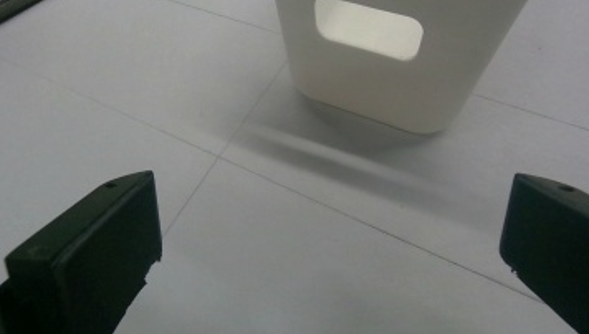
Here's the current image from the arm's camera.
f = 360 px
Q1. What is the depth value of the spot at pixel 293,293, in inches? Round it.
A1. 6 inches.

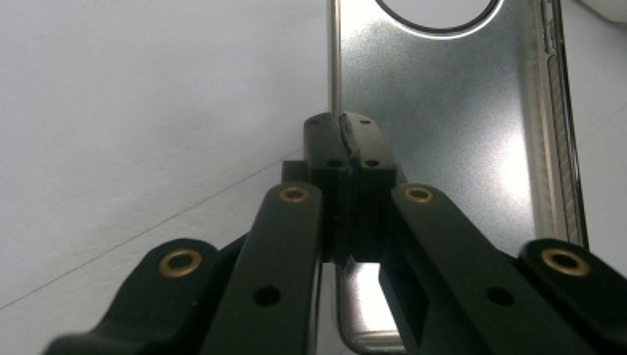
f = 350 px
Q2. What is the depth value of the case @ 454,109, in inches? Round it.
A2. 6 inches.

